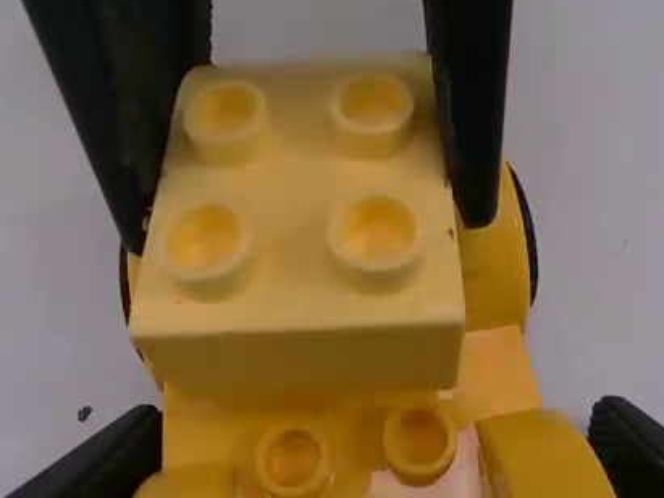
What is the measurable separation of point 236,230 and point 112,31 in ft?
0.08

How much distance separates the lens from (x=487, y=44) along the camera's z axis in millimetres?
59

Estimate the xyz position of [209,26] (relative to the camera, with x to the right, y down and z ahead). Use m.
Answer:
(-0.018, -0.033, 0.094)

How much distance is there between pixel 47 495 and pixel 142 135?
0.04 metres

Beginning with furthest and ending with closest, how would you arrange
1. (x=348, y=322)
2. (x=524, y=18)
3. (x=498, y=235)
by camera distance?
(x=524, y=18) > (x=498, y=235) > (x=348, y=322)

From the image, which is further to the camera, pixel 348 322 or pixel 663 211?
pixel 663 211

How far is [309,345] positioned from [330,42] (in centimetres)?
10.5

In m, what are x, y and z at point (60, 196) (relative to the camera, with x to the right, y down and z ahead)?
(-0.056, -0.011, 0.133)

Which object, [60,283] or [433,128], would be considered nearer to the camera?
[433,128]

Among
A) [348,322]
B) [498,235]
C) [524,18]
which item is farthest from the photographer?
[524,18]

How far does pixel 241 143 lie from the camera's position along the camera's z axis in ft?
0.22

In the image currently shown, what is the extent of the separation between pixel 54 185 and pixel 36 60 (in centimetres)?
4.0

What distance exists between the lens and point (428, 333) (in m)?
0.06

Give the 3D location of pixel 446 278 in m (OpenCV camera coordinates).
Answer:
(0.011, 0.003, 0.061)

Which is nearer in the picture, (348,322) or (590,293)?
(348,322)

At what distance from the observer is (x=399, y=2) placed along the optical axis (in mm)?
156

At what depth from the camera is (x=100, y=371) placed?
4.49 inches

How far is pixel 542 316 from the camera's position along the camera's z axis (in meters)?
0.11

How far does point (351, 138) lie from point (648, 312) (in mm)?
74

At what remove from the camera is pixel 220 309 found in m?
0.06

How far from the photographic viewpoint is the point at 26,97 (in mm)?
148

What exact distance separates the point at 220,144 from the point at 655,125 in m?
0.10

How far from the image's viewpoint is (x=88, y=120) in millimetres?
66
